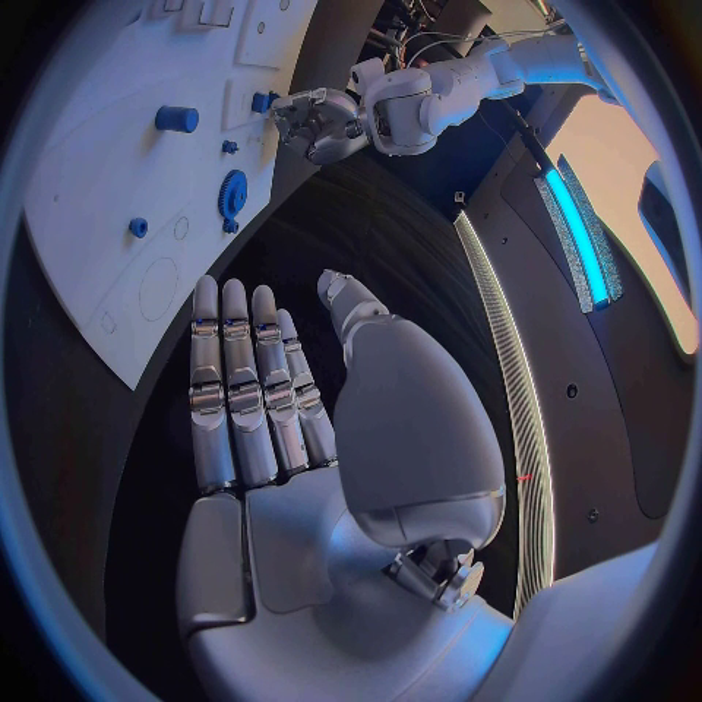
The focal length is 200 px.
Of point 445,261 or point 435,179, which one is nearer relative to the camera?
point 445,261

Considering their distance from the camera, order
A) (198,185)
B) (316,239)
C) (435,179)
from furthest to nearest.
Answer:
(435,179) → (316,239) → (198,185)

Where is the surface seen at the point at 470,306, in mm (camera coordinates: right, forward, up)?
(1029, 1430, 299)

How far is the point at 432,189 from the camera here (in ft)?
9.209

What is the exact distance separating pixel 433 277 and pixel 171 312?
143.7 cm

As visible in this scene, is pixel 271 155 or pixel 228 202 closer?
pixel 228 202

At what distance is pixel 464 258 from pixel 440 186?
145.8 cm

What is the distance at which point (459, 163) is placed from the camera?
240.7 centimetres

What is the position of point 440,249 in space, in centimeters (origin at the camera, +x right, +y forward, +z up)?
(95.3, 174.4, 81.7)

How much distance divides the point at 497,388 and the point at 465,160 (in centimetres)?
319.0

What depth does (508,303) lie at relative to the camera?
1449mm

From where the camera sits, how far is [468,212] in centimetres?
267.6

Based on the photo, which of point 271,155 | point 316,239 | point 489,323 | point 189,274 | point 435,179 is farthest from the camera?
point 435,179

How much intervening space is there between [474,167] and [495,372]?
312.1 centimetres

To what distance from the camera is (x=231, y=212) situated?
237 millimetres

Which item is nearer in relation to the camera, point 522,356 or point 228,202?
point 228,202

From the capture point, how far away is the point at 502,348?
1.301 m

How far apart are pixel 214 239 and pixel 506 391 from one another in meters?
1.644

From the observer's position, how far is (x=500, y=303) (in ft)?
4.866

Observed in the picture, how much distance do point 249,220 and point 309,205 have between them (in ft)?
2.527

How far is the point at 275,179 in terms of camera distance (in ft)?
1.177

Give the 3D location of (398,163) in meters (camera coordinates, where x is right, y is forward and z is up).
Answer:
(0.866, 2.602, 2.457)

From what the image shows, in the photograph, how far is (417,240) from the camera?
4.875ft
